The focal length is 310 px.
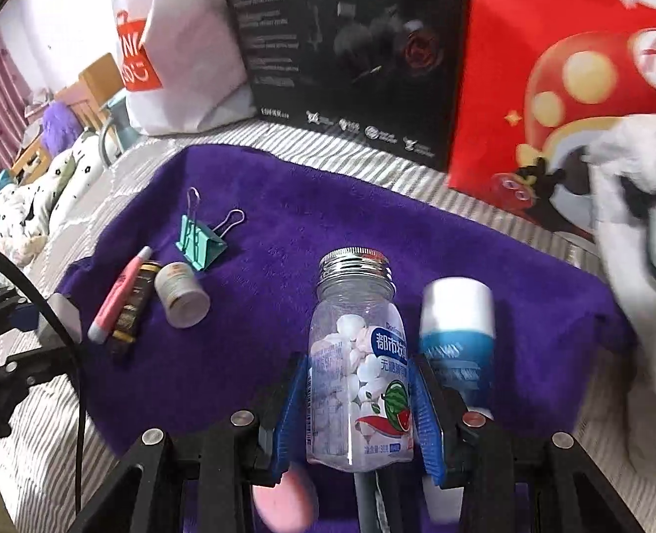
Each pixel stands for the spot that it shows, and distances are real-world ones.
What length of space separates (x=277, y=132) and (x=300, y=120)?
0.030 m

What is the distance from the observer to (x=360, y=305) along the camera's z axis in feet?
0.357

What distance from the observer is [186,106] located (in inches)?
10.90

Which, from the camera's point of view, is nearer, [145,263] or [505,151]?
[505,151]

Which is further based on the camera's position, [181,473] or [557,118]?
[557,118]

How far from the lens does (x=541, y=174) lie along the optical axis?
14.5 centimetres

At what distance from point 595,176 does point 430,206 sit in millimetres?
94

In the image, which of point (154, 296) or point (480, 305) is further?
point (154, 296)

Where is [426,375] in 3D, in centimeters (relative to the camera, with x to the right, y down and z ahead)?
(3.2, 3.6, 9.3)

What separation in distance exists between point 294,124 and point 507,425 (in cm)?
30.7

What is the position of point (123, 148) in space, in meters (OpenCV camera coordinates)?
(-0.376, -0.217, 0.432)

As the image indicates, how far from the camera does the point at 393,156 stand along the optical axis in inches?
9.62

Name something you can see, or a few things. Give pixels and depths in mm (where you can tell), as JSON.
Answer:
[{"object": "blue-and-white roll-on bottle", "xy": [459, 333], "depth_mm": 119}, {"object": "clear mint bottle", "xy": [360, 367]}, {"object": "pink round balm tin", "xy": [285, 501], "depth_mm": 93}, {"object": "dark pen", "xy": [377, 516], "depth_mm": 101}]

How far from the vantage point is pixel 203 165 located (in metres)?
0.236

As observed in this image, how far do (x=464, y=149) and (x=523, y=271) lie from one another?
9.7cm

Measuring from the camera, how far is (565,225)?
15.7 centimetres

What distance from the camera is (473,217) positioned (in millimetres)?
197

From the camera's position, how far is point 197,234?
198 millimetres
